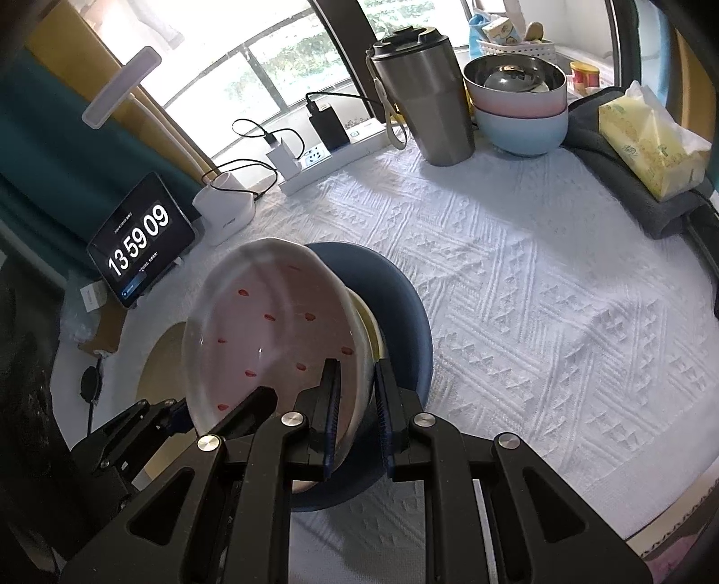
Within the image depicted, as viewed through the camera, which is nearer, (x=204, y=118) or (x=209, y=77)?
(x=209, y=77)

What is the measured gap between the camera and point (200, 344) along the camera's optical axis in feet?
0.46

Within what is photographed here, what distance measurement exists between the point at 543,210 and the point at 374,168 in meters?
0.23

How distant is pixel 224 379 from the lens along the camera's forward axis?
145mm

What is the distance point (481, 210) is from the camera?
0.24 meters

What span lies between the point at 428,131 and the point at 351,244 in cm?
19.8

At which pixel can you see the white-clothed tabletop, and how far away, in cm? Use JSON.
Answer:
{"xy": [539, 292], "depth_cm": 18.1}

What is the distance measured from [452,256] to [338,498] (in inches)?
8.10

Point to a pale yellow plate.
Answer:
[371, 335]

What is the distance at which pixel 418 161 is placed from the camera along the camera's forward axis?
0.33 metres

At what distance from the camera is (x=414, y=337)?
0.13m

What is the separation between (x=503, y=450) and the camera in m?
0.06

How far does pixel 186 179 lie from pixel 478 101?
1.612ft

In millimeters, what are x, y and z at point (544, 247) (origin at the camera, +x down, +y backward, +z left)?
(-39, -195, -163)

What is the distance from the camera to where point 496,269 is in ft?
0.68

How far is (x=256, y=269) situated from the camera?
0.476 ft

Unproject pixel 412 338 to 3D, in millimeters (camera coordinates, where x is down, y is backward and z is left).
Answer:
(22, -128, -27)

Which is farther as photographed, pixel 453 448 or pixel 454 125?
pixel 454 125

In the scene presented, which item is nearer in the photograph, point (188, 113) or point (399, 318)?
point (399, 318)
